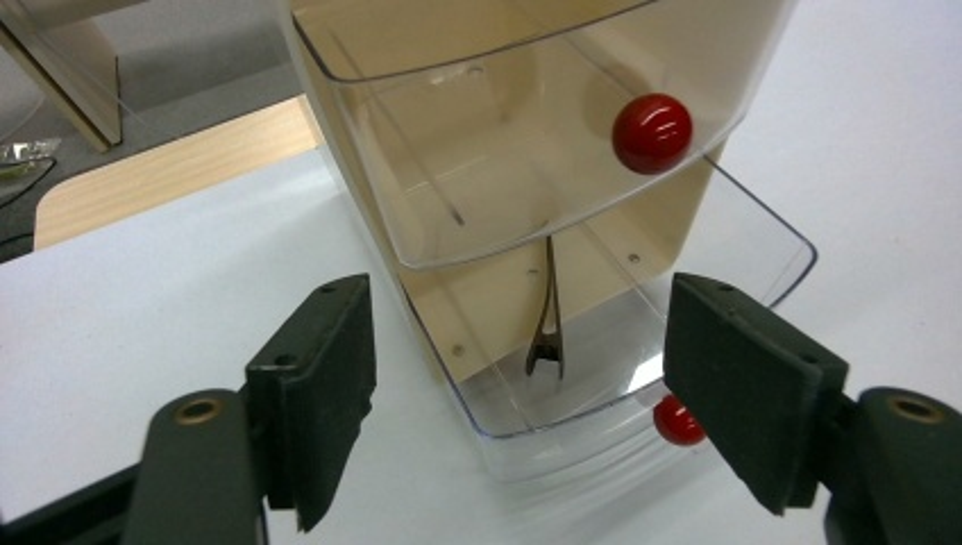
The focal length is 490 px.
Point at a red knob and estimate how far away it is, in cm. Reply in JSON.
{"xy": [652, 121], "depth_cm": 10.6}
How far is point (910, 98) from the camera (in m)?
0.317
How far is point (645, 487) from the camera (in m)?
0.197
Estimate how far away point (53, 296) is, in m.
0.275
